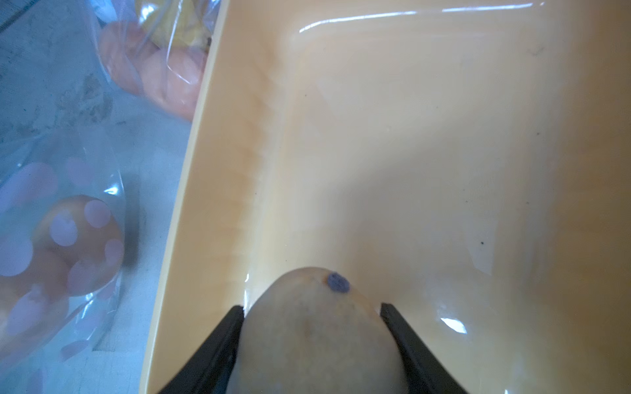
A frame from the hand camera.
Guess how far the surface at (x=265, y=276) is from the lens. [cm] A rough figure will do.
Approx. 20 centimeters.
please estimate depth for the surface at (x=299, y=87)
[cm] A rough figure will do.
Approx. 21 centimeters.
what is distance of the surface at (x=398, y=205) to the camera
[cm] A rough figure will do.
Approx. 17 centimeters.
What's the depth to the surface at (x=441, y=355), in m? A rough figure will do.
Approx. 0.15 meters.
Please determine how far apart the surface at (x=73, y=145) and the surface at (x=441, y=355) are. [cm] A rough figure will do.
Approx. 51 centimeters.
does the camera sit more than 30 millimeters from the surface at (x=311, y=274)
Yes.
